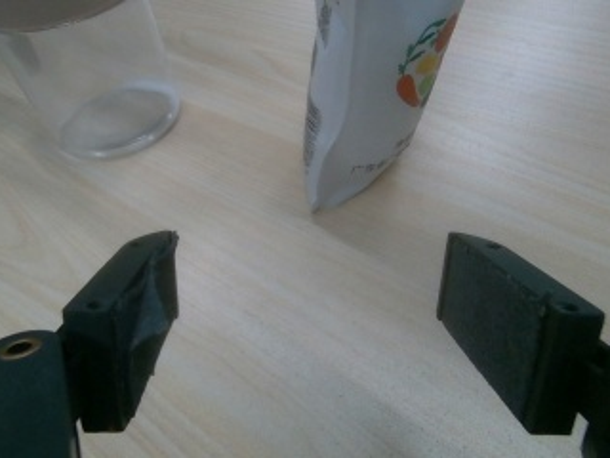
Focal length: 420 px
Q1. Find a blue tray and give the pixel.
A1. I can't answer that: there isn't a blue tray in the photo.

Q2. Would point (595, 294) be farther from the viewpoint than point (124, 153)?
A2. no

Q3. Any pouch in view?
A3. yes

